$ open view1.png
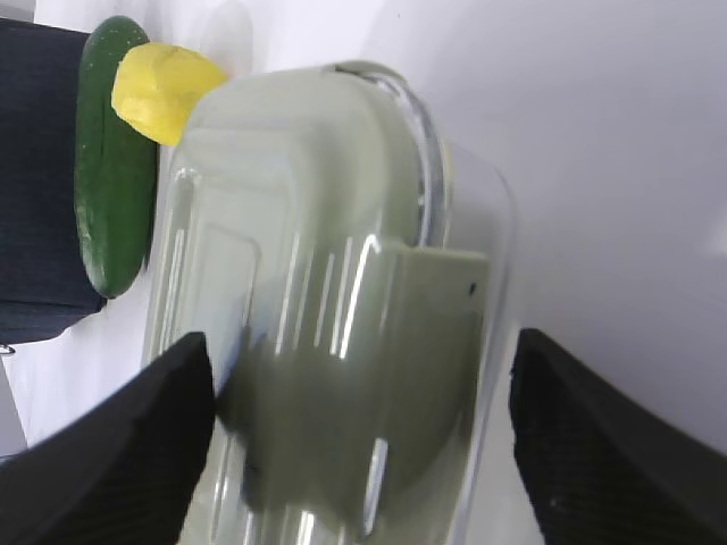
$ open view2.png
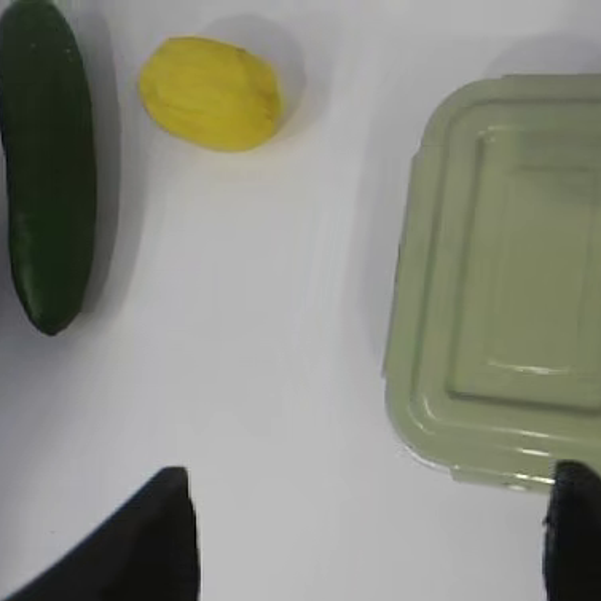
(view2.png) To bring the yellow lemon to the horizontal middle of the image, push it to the right.
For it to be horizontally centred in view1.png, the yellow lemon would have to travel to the right.
